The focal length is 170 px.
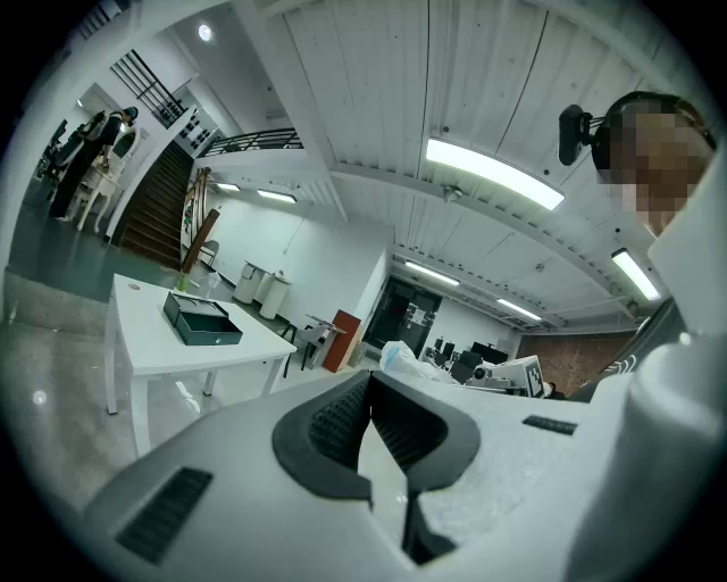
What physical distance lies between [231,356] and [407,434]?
657 millimetres

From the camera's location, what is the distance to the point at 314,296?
10.117 ft

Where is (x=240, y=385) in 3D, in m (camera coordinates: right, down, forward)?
(-1.258, 0.992, 1.354)

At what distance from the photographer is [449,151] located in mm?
1041

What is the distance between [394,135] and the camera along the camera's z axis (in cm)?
144.5

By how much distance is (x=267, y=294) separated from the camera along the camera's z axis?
2747 millimetres

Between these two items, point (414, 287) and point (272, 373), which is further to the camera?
point (414, 287)

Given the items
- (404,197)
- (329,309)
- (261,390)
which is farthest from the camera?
(329,309)

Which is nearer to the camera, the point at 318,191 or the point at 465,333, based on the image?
the point at 318,191

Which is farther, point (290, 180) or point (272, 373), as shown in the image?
point (290, 180)

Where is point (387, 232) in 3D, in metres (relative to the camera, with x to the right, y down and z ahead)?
(0.437, -1.071, 3.226)

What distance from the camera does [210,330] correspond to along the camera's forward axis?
56.4cm

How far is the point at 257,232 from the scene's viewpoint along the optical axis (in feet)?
11.783

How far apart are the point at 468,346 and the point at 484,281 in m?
2.121

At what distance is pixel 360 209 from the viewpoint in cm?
312.9

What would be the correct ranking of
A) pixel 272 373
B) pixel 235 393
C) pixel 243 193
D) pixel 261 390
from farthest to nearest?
1. pixel 243 193
2. pixel 261 390
3. pixel 235 393
4. pixel 272 373

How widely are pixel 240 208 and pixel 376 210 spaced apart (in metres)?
3.853

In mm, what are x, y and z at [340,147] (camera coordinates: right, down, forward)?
(-328, -1828, 1851)

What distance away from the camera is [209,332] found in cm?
45.1

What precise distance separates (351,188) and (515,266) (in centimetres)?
311.3

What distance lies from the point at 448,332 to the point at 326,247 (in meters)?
4.008

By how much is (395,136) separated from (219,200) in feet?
18.820

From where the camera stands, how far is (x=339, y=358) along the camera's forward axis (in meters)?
2.713
